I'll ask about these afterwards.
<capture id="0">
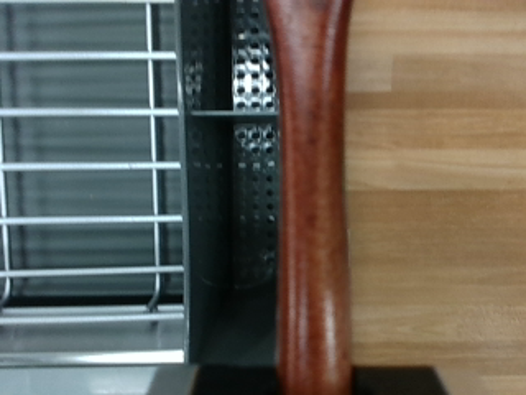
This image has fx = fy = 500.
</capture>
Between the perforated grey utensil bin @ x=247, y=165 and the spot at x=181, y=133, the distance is 106mm.
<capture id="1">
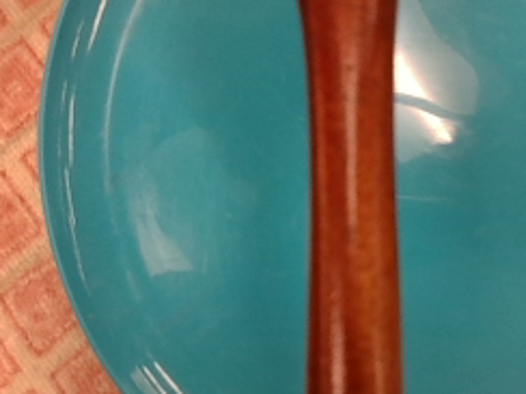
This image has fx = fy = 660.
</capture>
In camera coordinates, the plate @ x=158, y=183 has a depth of 148mm.
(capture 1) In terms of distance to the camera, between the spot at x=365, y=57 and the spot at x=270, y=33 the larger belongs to the spot at x=270, y=33.
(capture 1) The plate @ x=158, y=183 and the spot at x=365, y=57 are 73mm apart.
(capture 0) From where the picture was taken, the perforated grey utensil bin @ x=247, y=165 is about 282mm away.
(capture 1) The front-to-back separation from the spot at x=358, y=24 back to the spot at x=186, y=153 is 61mm.
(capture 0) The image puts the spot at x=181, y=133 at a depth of 178mm.
